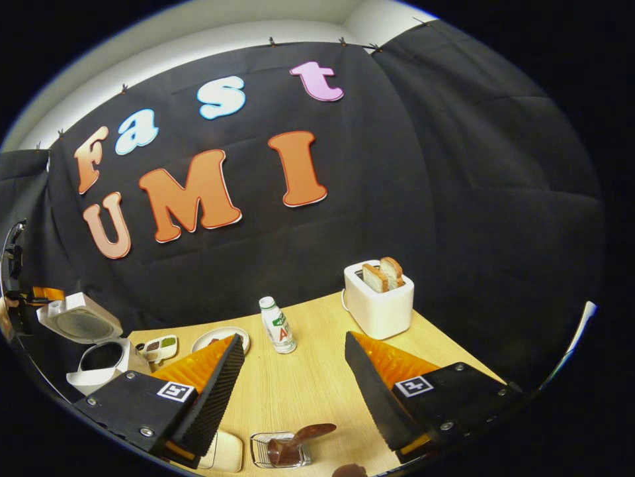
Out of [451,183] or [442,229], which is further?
[442,229]

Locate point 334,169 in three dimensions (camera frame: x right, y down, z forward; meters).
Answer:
(0.065, -0.276, 0.722)

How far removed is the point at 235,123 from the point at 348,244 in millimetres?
660

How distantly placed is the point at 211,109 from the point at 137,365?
0.986 meters

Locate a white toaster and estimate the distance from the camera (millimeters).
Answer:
(379, 301), 415 millimeters

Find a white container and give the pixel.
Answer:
(225,451)

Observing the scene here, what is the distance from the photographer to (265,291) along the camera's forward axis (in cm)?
78.9

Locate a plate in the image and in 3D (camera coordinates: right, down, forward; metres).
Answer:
(203, 341), at (-0.368, 0.392, 0.552)

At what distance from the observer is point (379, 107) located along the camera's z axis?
0.704 meters

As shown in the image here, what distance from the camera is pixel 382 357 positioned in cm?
10.3

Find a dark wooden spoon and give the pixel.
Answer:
(306, 434)

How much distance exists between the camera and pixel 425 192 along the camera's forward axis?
83.0 centimetres

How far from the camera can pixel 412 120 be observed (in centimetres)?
73.8

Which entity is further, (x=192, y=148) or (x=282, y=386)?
(x=192, y=148)

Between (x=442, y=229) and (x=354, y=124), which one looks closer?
(x=354, y=124)

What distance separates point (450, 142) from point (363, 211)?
1.642ft

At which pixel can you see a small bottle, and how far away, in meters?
(278, 324), 0.447 meters

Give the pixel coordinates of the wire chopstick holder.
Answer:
(270,454)

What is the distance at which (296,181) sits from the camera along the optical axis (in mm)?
703

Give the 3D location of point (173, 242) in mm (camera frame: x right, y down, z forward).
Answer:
(-537, 16, 665)

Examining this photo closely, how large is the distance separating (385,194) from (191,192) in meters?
0.727

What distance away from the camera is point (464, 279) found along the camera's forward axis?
71.8 centimetres

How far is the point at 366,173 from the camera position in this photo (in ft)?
2.465
